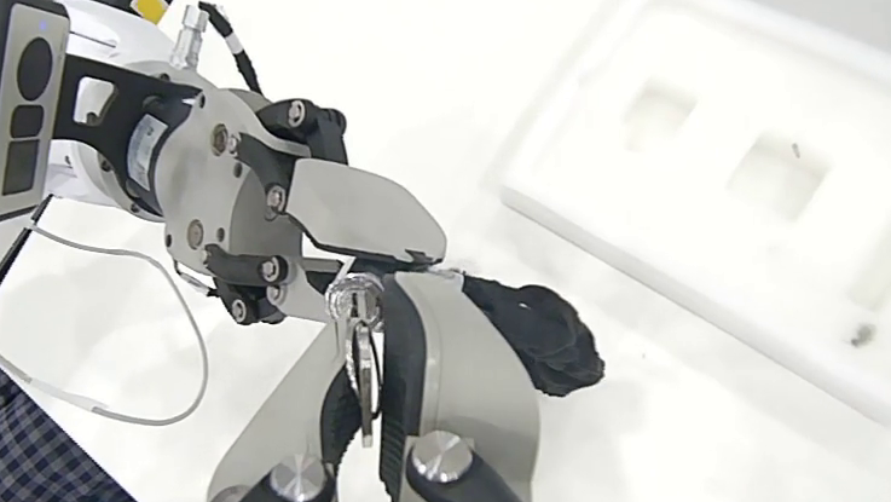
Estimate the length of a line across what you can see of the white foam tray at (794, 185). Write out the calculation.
True size ≈ 21.2 cm
Edge pixels: (703, 317), (860, 44)
Apparent size = √((860 - 703)² + (317 - 44)²) = 315 px
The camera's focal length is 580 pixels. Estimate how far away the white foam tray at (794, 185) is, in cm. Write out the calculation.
Depth = focal length · true size / apparent size = 580 · 21.2 / 315 = 39.0 cm
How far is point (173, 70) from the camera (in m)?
0.271
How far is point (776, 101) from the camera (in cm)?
38.6
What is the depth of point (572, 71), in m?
0.431
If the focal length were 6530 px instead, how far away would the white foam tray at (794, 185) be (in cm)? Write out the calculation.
Depth = focal length · true size / apparent size = 6530 · 21.2 / 315 = 439.5 cm
